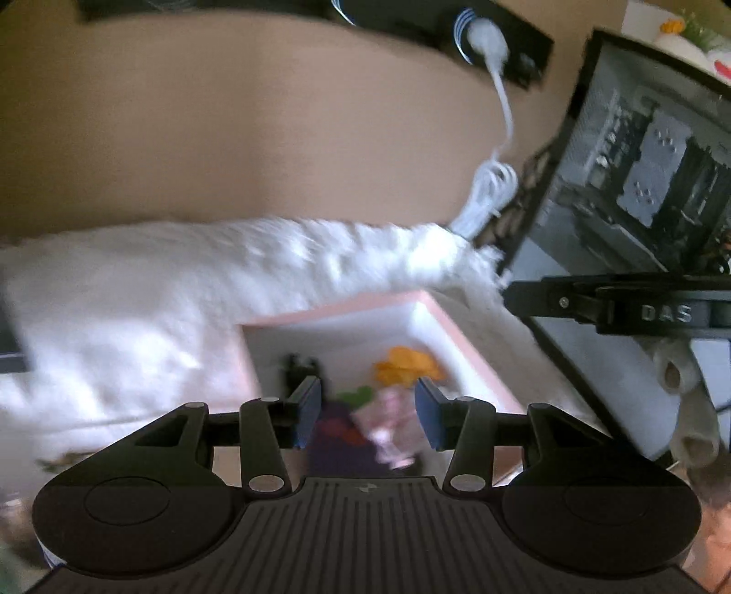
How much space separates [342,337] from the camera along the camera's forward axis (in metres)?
0.33

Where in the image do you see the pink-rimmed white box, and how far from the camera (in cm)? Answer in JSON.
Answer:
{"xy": [466, 347], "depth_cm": 30.6}

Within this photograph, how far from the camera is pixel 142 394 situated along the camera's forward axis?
0.24 meters

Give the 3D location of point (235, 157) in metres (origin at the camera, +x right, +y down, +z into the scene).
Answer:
(-0.123, -0.133, 0.275)

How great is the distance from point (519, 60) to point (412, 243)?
277mm

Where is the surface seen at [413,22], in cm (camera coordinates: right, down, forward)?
(4.1, -25.7, 23.2)

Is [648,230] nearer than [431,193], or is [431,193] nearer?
[648,230]

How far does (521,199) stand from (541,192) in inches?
2.80

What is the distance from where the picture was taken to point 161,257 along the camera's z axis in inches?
10.01

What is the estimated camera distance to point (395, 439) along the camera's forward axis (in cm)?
22.2

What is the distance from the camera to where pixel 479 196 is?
405 millimetres

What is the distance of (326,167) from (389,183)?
8.1 centimetres

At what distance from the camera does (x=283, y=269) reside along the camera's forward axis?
340 mm

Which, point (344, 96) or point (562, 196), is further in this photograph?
point (562, 196)

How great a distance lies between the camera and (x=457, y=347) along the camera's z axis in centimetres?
31.4

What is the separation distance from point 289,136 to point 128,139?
5.97 inches

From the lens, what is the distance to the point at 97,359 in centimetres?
22.1

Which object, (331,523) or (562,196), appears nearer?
(331,523)
